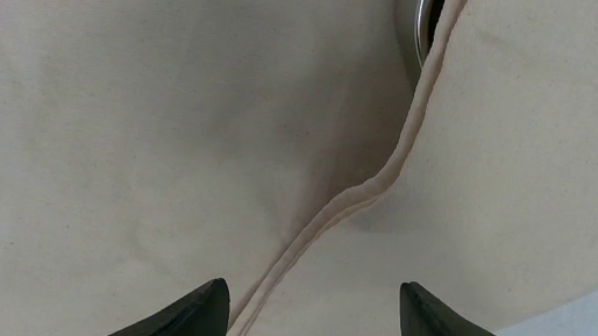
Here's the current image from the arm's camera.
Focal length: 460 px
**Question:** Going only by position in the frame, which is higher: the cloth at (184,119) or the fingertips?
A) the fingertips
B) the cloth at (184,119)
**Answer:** B) the cloth at (184,119)

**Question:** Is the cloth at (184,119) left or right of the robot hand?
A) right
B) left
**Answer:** B) left

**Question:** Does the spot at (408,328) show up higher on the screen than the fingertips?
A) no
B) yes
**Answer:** A) no

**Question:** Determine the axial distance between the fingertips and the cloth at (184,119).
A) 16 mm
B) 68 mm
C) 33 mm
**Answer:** B) 68 mm

